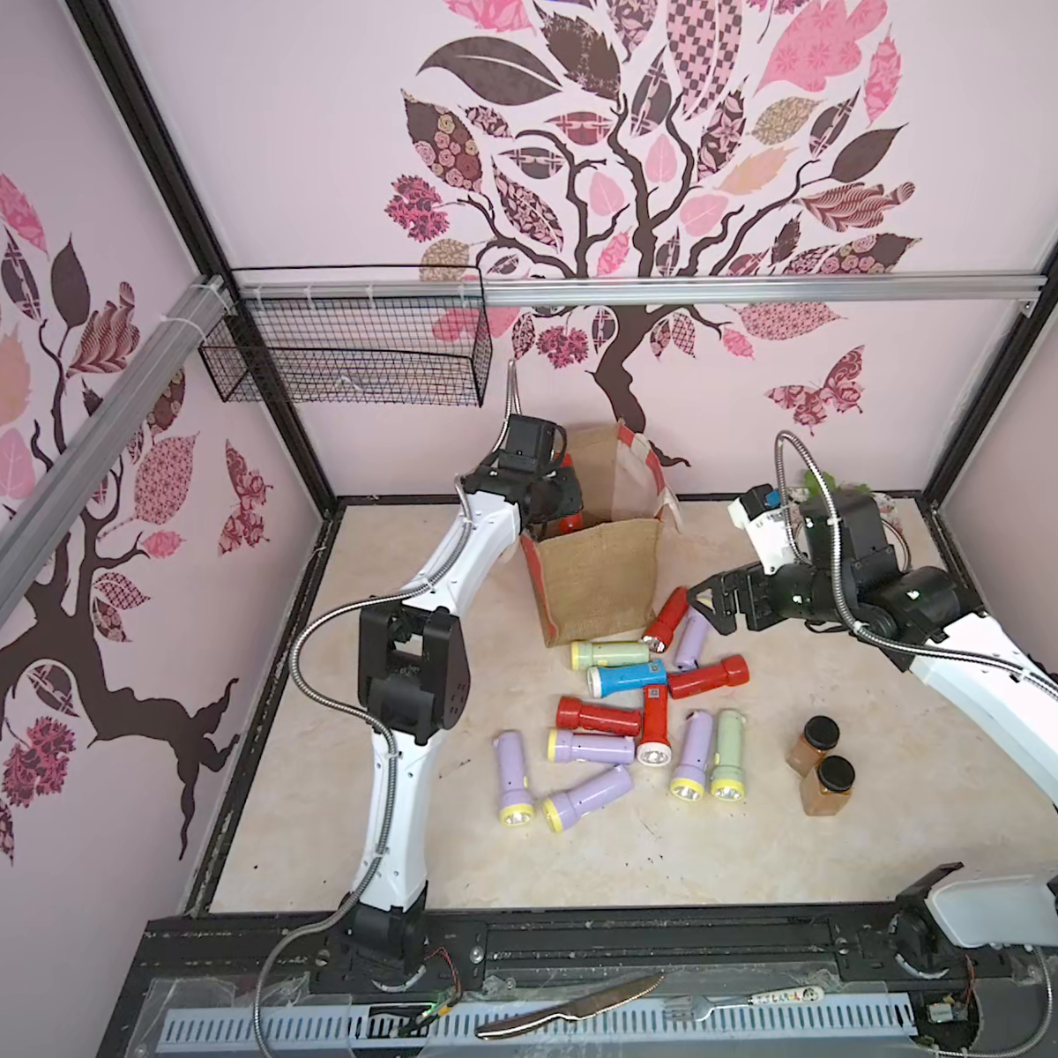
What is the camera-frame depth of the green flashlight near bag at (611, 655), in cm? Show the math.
Edge pixels: (571, 655), (651, 655)
True span ~ 12.2 cm
Apparent span = 651 - 571 = 80 px
Focal length ~ 640 px
Distance = focal length * true span / apparent span = 640 * 12.2 / 80 = 97.6 cm
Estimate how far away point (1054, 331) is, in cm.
97.0
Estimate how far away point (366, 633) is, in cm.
59.1
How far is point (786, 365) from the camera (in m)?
1.081
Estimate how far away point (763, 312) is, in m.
1.010
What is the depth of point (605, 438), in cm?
102.5
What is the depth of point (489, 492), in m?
0.722
